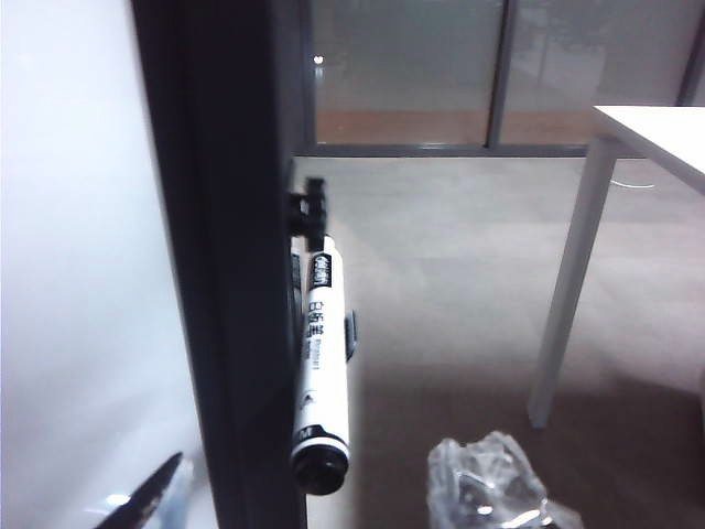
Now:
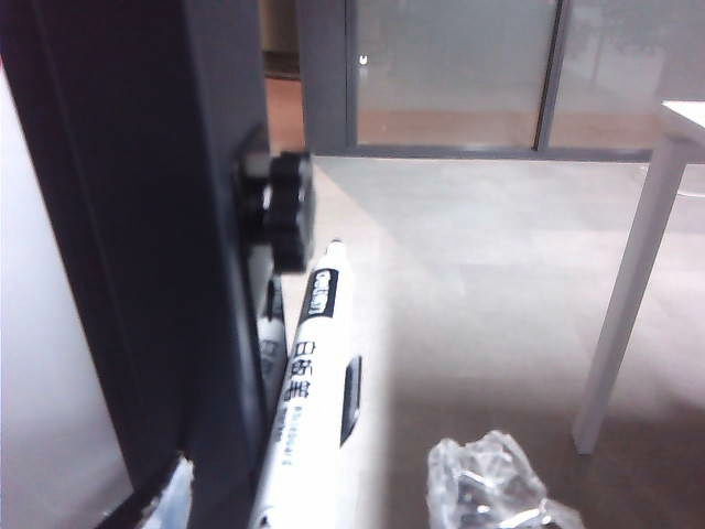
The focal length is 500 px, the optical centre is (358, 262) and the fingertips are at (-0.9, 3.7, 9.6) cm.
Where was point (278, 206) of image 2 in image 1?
[311, 212]
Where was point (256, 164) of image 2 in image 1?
[295, 186]
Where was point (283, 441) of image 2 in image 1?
[311, 358]
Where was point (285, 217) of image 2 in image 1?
[317, 219]
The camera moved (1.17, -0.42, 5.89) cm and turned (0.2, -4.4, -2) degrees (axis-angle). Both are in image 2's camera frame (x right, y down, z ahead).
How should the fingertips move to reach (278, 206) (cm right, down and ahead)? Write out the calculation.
In image 1: (311, 212)
Lens distortion: small
Without the rotation = (311, 212) rotated by (-0.2, 4.4, 2) degrees = (351, 213)
Shift in x = 351 - 278 = 73 px
Pixels from centre = 351 - 358 = -7 px
Depth = (focal length · move right - pixels from centre · move ahead) / shift = (500 · 1.17 - (-7) · 5.89) / 73 = (585 - (-41.23)) / 73 = 626.23 / 73 = 8.6 cm
Right of the camera = (x - centre x) · depth / focal length = (278 - 358) · 8.6 / 500 = -1.4 cm
Down from the camera = (y - centre y) · depth / focal length = (206 - 262) · 8.6 / 500 = -1.0 cm
Offset = (right, down, depth) - fingertips = (-1.4, -1.0, 8.6) - (-0.9, 3.7, 9.6) = (-0.5, -4.7, -1.0) cm
Between the fingers? no
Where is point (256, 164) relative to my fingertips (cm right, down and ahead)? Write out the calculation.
In image 1: (295, 186)
Lens distortion: small
Without the rotation = (295, 186) rotated by (-0.2, 4.4, 2) degrees = (336, 187)
Shift in x = 336 - 256 = 80 px
Pixels from centre = 336 - 358 = -22 px
Depth = (focal length · move right - pixels from centre · move ahead) / shift = (500 · 1.17 - (-22) · 5.89) / 80 = (585 - (-129.58)) / 80 = 714.58 / 80 = 8.9 cm
Right of the camera = (x - centre x) · depth / focal length = (256 - 358) · 8.9 / 500 = -1.8 cm
Down from the camera = (y - centre y) · depth / focal length = (164 - 262) · 8.9 / 500 = -1.7 cm
Offset = (right, down, depth) - fingertips = (-1.8, -1.7, 8.9) - (-0.9, 3.7, 9.6) = (-0.9, -5.4, -0.7) cm
Between the fingers? no
